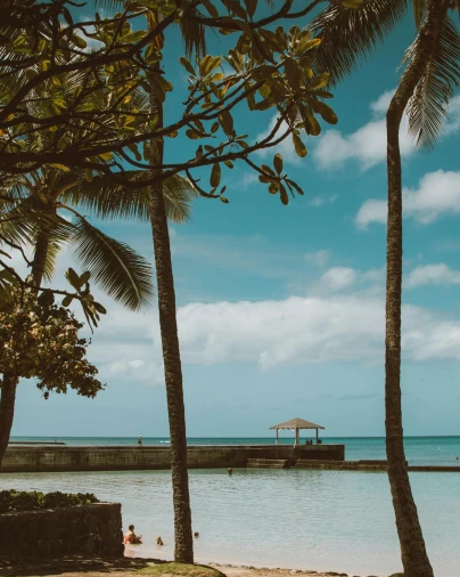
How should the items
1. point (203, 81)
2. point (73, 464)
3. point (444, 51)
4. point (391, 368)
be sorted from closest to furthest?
point (203, 81) < point (391, 368) < point (444, 51) < point (73, 464)

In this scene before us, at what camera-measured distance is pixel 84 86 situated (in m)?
5.14

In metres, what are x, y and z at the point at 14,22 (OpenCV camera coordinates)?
(-1.10, -1.36, 3.98)

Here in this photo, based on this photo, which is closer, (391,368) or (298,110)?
(298,110)

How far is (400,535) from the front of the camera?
10.8 m

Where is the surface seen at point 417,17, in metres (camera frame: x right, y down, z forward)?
(3.09, -4.46, 12.77)

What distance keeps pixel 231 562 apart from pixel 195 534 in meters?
5.08

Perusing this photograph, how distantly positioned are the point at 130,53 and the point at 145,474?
46.1 m

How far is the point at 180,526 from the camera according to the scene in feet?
39.3

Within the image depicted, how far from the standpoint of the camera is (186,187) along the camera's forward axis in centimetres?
1864

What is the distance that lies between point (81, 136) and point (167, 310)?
288 inches

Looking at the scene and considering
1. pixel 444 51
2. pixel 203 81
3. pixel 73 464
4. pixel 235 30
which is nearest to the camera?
pixel 235 30

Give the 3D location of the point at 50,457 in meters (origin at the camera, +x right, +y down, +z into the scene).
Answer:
(-11.45, 10.80, 49.19)

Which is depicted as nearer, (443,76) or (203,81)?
(203,81)

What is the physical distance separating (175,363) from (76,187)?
661 cm

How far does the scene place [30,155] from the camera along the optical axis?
387 cm

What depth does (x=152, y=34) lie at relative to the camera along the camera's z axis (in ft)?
11.8

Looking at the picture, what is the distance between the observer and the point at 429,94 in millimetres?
13774

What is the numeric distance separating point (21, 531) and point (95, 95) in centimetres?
1037

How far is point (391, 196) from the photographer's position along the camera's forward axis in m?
11.4

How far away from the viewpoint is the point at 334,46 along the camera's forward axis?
12.4 m

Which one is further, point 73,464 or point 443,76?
point 73,464

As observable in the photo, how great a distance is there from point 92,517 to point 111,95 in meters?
10.8
